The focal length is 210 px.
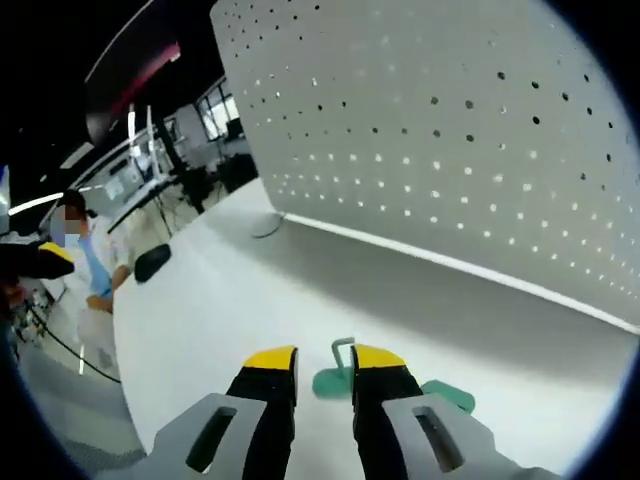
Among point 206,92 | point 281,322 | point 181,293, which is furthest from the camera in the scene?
point 206,92

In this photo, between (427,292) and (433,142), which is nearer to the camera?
(433,142)

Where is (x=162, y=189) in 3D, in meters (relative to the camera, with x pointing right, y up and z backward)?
(-0.502, 0.180, -0.501)

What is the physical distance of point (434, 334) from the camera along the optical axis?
0.14 m

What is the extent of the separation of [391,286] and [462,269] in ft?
0.26

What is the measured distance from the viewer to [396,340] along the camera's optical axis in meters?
0.15

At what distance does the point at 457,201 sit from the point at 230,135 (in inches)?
115.75

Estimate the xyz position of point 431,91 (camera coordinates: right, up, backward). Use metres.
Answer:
(0.075, 0.108, -0.103)

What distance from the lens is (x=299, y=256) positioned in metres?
0.25

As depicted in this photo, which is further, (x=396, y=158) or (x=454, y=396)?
(x=396, y=158)

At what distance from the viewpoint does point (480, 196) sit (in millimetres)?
129

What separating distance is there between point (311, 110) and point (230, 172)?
249.0cm

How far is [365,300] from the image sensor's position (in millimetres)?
185

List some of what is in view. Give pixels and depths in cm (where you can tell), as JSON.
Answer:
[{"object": "person", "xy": [86, 259]}, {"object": "green hook assembly", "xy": [332, 380], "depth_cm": 13.3}, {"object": "mounting plate", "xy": [450, 130], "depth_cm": 11.4}]

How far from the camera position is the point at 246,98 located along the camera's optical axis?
8.05 inches

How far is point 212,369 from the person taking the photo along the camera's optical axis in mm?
153

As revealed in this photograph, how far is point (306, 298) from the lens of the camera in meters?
0.20

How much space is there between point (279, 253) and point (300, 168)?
108 mm
